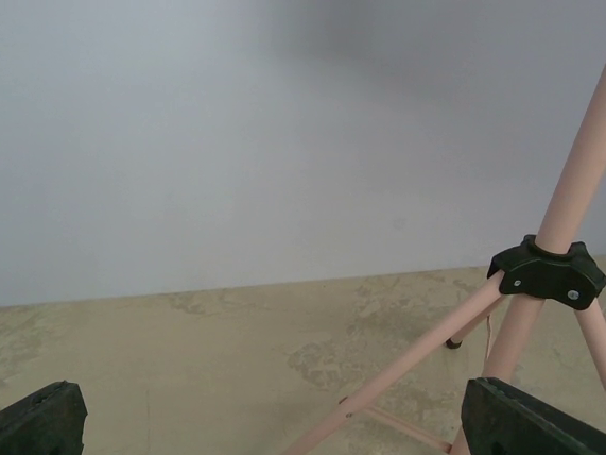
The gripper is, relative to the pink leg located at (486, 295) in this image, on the left.
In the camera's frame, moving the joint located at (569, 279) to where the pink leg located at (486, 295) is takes 4 centimeters to the left, 1 centimeter down and 2 centimeters forward.
